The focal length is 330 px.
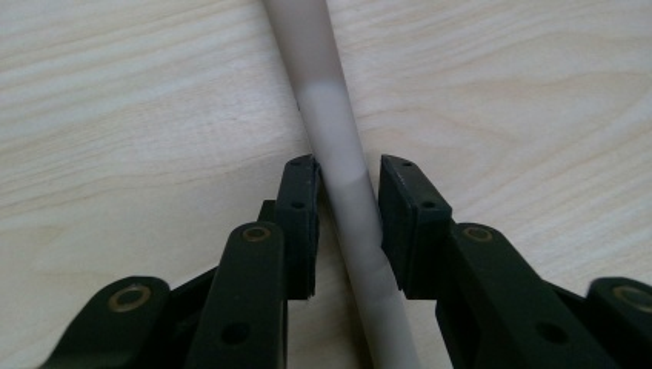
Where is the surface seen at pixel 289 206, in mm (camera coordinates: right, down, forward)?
(-8, 5, 76)

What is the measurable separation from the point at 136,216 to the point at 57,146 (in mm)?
36

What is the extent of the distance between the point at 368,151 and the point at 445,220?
0.154 ft

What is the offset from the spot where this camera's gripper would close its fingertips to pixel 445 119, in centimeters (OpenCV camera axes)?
(3.2, -2.5, 0.5)

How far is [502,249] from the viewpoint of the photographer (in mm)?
69

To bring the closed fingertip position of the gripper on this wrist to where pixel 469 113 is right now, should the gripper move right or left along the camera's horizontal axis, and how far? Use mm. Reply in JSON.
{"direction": "right", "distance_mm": 41}

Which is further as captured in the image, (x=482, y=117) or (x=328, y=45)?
(x=482, y=117)

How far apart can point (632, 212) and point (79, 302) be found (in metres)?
0.190

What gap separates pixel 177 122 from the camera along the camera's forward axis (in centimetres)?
11.4

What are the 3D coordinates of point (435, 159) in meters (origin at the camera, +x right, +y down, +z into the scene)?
(0.038, -0.009, 0.116)

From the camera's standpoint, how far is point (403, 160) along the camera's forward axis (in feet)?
0.306

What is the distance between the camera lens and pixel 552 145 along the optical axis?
117 millimetres

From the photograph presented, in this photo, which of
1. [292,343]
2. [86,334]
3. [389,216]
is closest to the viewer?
[86,334]

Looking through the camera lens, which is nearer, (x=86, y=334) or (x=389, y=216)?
(x=86, y=334)

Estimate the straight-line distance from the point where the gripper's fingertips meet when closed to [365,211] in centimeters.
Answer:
2.1

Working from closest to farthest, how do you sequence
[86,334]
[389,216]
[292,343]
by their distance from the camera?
[86,334] → [389,216] → [292,343]

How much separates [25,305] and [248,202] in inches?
3.11

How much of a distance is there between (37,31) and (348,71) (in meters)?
0.109

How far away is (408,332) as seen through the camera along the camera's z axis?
3.61 inches

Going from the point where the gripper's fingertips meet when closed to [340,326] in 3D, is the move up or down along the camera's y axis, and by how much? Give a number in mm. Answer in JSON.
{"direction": "down", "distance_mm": 45}

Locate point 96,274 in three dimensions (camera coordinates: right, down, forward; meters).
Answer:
(-0.076, 0.030, 0.109)

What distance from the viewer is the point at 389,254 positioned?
0.089 metres

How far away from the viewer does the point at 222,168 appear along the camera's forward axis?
0.372 feet

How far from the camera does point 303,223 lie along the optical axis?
0.075 meters

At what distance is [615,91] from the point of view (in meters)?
0.119

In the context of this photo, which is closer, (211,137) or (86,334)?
(86,334)

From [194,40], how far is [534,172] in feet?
0.420
